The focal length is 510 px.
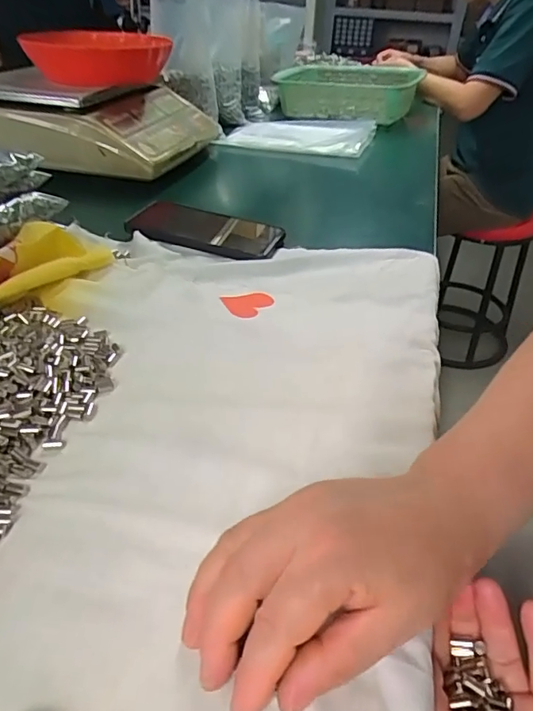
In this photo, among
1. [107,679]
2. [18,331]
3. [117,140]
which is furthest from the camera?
[117,140]

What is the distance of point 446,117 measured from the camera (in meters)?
1.357

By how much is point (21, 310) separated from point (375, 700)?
0.379 m

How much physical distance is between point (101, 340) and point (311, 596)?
0.895ft

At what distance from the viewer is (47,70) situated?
2.319 ft

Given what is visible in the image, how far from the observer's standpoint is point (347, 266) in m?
0.519

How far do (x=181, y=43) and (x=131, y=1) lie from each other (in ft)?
2.264

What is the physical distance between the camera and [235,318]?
0.438 meters

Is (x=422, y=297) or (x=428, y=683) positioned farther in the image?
(x=422, y=297)

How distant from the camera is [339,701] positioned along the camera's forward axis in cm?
20.2

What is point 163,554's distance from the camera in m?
0.252

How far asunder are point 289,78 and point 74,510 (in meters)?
1.044

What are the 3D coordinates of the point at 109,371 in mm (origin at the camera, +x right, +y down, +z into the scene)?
(-113, 12, 370)

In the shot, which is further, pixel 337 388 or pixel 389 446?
pixel 337 388

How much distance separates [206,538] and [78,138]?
0.582 m

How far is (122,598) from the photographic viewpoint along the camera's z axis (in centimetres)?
23.2

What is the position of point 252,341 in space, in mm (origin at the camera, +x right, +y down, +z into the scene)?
(-11, -11, 413)

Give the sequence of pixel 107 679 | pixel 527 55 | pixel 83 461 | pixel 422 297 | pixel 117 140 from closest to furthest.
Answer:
pixel 107 679
pixel 83 461
pixel 422 297
pixel 117 140
pixel 527 55

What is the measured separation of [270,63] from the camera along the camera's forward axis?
3.807ft

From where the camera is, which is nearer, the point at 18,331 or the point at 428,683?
the point at 428,683

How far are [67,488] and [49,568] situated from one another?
0.050m

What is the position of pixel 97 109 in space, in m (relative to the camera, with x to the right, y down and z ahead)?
(-0.217, -0.316, 0.660)

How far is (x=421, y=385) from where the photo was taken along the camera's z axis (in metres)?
0.368
